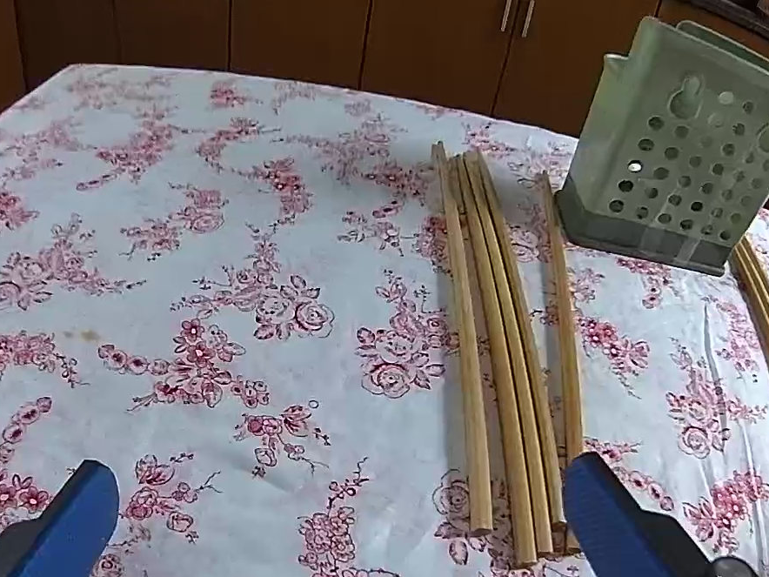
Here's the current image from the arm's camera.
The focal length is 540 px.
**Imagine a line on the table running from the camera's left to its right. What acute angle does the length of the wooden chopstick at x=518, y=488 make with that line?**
around 85 degrees

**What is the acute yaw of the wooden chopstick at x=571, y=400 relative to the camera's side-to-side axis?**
around 80 degrees

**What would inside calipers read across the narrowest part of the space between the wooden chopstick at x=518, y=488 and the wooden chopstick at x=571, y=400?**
around 1.7 cm

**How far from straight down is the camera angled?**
around 48 degrees

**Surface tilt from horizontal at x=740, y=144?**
around 85 degrees

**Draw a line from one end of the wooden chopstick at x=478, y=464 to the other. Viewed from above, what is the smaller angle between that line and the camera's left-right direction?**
around 89 degrees

